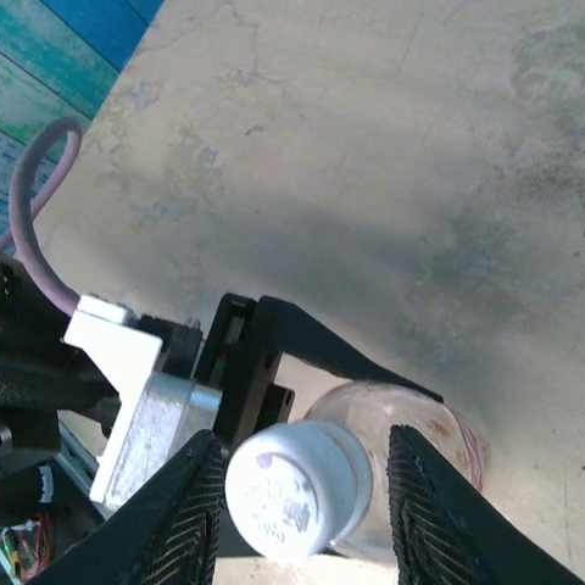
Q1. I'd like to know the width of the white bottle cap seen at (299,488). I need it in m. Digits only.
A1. 0.038

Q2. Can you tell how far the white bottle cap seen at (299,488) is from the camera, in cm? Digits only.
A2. 10.9

